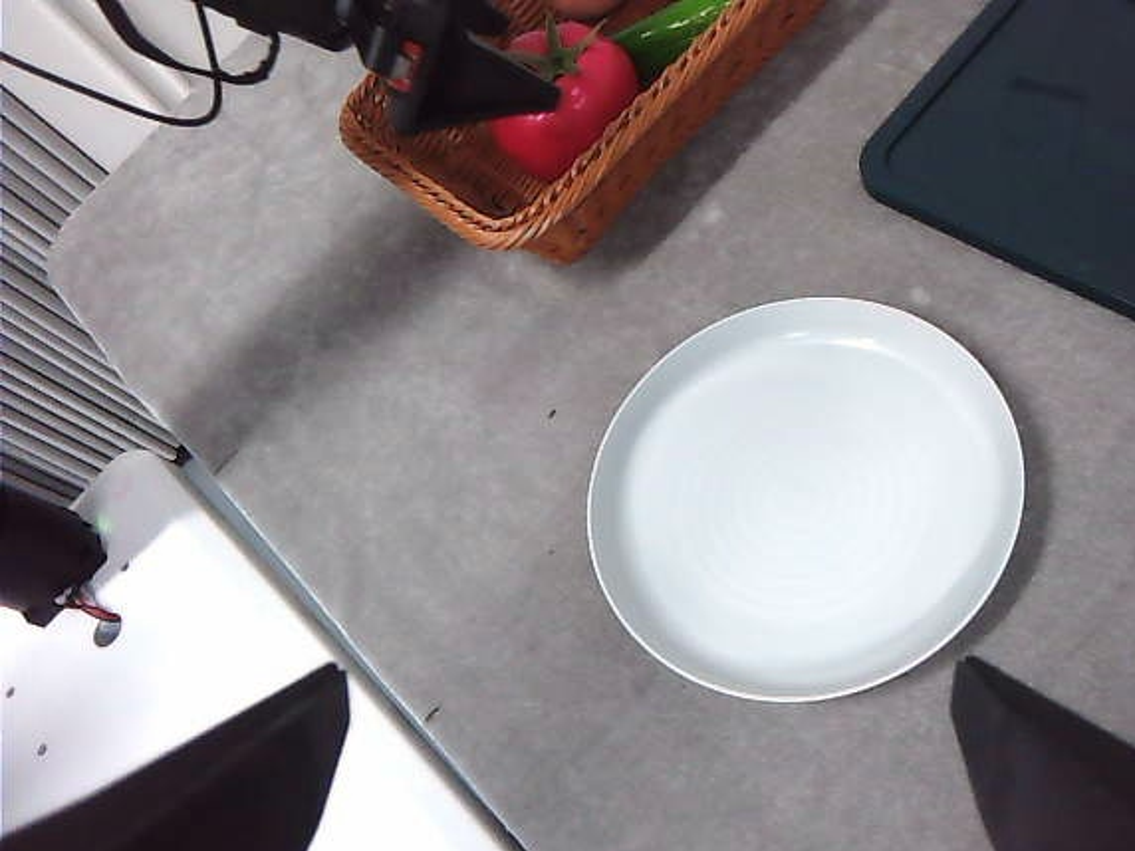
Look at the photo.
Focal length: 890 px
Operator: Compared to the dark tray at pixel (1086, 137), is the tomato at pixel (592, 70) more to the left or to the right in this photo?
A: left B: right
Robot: A
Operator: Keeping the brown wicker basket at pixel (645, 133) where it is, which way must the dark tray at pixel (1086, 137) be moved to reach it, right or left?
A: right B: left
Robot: B
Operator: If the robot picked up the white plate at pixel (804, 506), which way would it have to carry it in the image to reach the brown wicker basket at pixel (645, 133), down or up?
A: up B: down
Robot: A
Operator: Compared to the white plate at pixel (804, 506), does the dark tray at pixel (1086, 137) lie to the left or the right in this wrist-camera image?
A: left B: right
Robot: B
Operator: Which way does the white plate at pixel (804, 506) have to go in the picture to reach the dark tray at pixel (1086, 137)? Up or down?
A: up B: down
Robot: A
